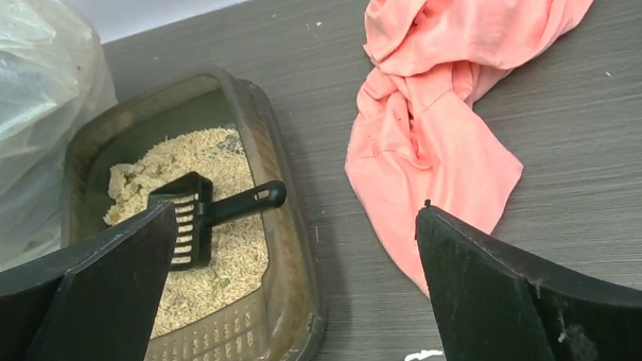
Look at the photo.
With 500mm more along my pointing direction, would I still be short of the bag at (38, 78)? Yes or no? no
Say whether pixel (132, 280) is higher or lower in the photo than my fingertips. lower
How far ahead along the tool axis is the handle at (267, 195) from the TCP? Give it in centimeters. 11.5cm
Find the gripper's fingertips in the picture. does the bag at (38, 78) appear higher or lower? higher
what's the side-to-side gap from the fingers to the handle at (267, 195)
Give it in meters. left: 0.025m
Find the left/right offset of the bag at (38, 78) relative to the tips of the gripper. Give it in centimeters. left: 23.1cm
